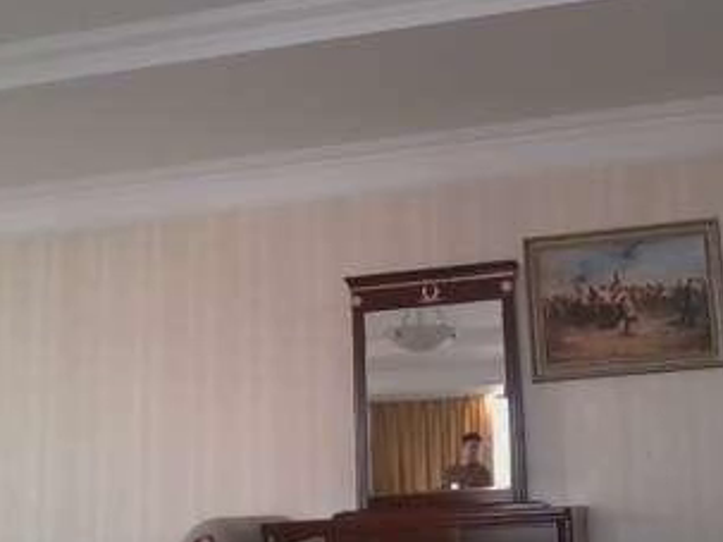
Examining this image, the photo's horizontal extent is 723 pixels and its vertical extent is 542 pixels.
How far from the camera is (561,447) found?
11.810ft

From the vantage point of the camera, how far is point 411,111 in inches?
149.74

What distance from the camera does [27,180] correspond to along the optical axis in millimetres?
4542

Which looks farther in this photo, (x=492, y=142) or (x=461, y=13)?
(x=492, y=142)

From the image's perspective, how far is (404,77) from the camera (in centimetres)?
352.2

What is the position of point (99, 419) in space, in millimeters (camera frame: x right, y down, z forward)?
(-1145, 662, 4316)

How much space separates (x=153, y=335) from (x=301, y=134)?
3.691 ft

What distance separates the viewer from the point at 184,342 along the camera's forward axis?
4259 millimetres

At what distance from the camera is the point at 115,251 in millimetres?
4479

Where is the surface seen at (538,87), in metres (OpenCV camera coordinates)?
(0.679, -0.702, 3.575)

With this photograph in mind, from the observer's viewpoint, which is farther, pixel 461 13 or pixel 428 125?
pixel 428 125

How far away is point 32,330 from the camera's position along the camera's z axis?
453.3 cm

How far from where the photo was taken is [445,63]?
3413mm

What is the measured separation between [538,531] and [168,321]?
1983 mm

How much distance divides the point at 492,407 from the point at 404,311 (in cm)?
54.8

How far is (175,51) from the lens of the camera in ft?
11.175

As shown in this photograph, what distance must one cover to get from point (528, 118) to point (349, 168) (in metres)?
0.820

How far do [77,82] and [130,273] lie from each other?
109.3cm

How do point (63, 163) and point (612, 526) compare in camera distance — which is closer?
point (612, 526)

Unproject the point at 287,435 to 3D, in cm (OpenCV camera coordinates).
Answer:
(-30.2, 69.7, 400.1)

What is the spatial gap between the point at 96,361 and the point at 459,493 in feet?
5.832
